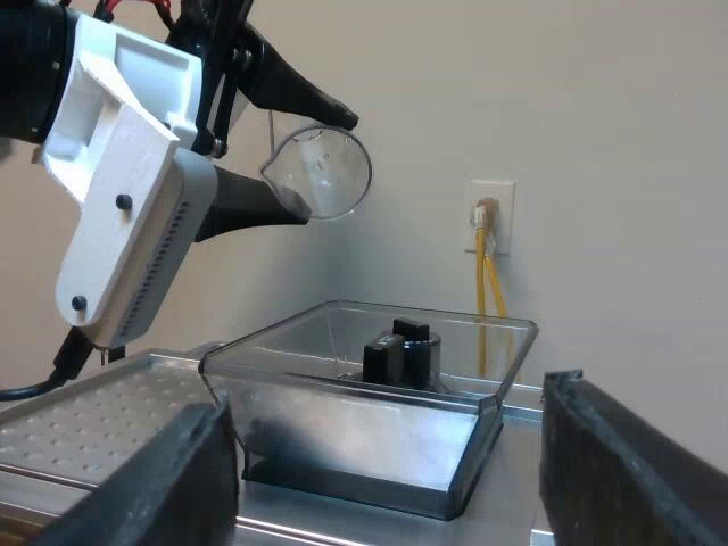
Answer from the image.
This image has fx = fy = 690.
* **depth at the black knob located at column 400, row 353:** 37.7 centimeters
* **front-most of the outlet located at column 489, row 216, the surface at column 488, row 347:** The surface at column 488, row 347
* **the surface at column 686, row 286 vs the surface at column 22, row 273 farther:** The surface at column 22, row 273
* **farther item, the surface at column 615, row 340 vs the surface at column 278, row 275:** The surface at column 278, row 275
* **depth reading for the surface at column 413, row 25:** 114.9 centimeters
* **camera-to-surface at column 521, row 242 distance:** 116.2 centimeters
